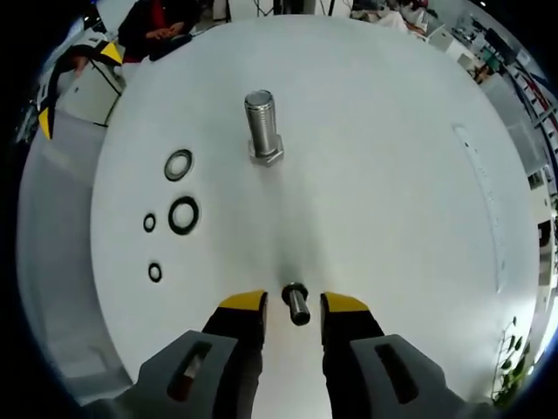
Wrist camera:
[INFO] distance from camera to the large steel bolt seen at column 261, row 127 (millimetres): 116
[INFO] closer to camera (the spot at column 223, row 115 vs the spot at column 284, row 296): spot at column 284, row 296
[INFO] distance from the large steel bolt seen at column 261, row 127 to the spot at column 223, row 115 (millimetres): 89
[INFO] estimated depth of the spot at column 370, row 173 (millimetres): 158
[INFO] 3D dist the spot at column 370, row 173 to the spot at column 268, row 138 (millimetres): 99
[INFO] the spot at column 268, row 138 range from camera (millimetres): 130
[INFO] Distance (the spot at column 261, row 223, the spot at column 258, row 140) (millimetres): 65
